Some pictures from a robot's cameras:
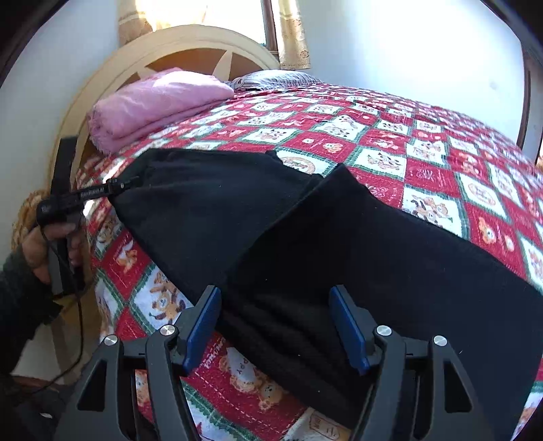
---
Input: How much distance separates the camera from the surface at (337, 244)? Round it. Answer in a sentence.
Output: The z-distance from the camera to the surface at (337, 244) is 13 centimetres.
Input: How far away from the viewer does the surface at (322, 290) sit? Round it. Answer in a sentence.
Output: In camera coordinates, the surface at (322, 290) has a depth of 12 centimetres.
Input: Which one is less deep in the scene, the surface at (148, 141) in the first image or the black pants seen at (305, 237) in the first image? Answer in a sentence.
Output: Of the surface at (148, 141) in the first image and the black pants seen at (305, 237) in the first image, the shallower in depth is the black pants seen at (305, 237) in the first image.
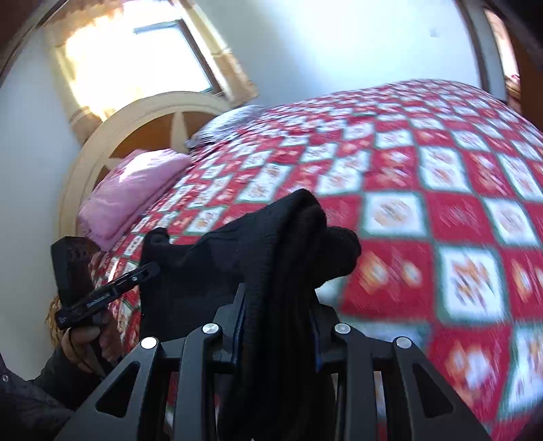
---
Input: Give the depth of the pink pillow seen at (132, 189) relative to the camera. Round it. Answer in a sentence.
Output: Along the camera's viewing axis, the pink pillow seen at (132, 189) is 67 centimetres out.
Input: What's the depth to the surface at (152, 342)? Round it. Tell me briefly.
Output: The surface at (152, 342) is at a depth of 6 centimetres.
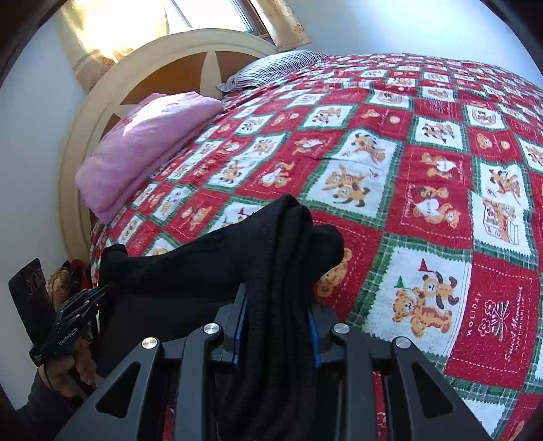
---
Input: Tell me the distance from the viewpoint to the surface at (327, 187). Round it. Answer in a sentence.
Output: The range from the camera to the surface at (327, 187) is 21 centimetres.
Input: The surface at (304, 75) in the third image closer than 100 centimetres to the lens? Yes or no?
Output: yes
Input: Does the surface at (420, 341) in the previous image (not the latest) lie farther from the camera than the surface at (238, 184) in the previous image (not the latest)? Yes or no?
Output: no
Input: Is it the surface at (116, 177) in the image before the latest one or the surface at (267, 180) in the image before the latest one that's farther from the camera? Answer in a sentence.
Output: Of the surface at (116, 177) in the image before the latest one and the surface at (267, 180) in the image before the latest one, the camera is farther from the surface at (116, 177) in the image before the latest one.
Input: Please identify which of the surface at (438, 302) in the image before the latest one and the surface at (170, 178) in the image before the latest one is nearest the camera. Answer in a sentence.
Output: Of the surface at (438, 302) in the image before the latest one and the surface at (170, 178) in the image before the latest one, the shallower in depth is the surface at (438, 302) in the image before the latest one.
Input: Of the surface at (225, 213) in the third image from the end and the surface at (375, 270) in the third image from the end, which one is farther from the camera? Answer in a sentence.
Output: Between the surface at (375, 270) in the third image from the end and the surface at (225, 213) in the third image from the end, the more distant from the lens is the surface at (225, 213) in the third image from the end.
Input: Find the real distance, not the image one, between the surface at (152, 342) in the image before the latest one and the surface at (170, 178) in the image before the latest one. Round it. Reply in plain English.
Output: Straight-line distance, the surface at (152, 342) in the image before the latest one to the surface at (170, 178) in the image before the latest one: 90 centimetres.
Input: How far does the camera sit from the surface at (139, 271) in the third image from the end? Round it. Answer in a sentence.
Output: The surface at (139, 271) in the third image from the end lies at roughly 17 centimetres from the camera.
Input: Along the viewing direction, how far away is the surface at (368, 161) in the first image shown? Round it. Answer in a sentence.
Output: The image puts the surface at (368, 161) in the first image shown at a depth of 25 centimetres.
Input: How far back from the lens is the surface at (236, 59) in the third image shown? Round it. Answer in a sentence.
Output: The estimated depth of the surface at (236, 59) in the third image shown from the camera is 94 centimetres.
